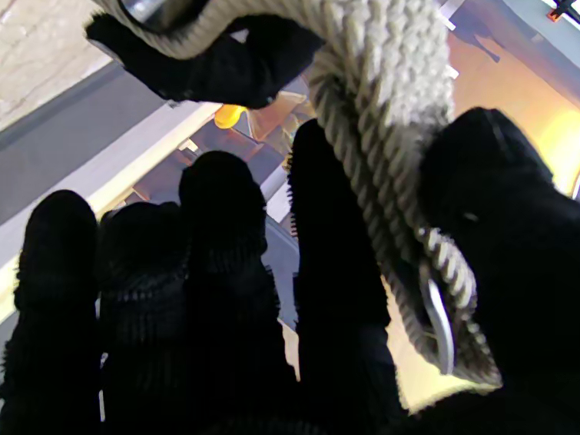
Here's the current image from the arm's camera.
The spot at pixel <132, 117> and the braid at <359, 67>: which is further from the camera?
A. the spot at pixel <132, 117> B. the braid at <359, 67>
A
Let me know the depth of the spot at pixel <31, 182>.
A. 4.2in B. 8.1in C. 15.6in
C
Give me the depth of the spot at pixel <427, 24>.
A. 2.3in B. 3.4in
B
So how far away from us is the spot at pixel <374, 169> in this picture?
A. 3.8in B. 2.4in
A
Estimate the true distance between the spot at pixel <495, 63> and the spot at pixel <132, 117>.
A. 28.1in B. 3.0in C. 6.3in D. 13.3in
A
